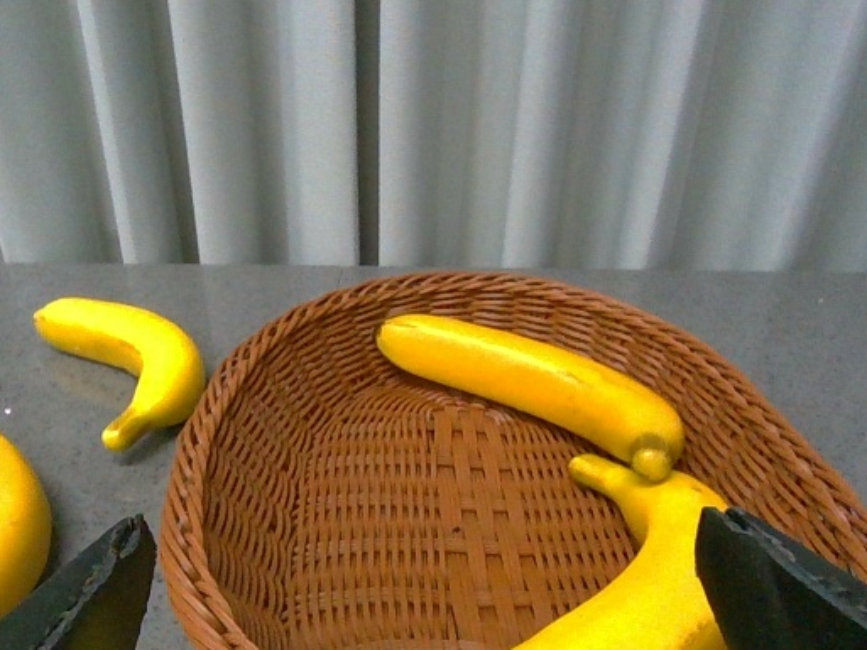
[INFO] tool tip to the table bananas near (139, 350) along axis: 29 cm.
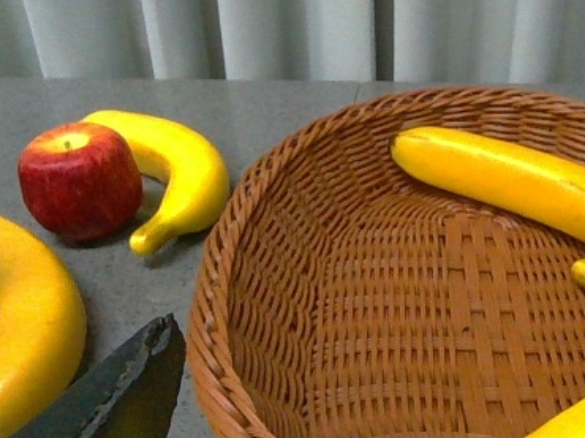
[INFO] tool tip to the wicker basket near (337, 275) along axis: 19 cm.
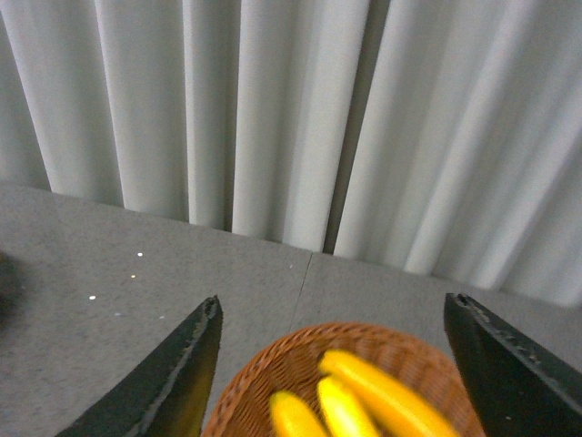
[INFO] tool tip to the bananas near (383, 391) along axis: 14 cm.
